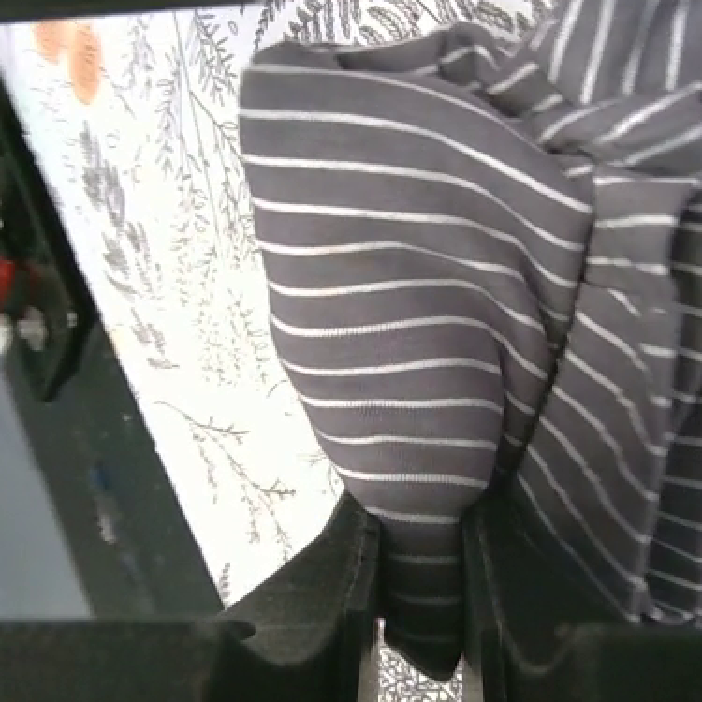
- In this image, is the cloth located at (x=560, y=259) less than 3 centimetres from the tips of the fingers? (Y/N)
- N
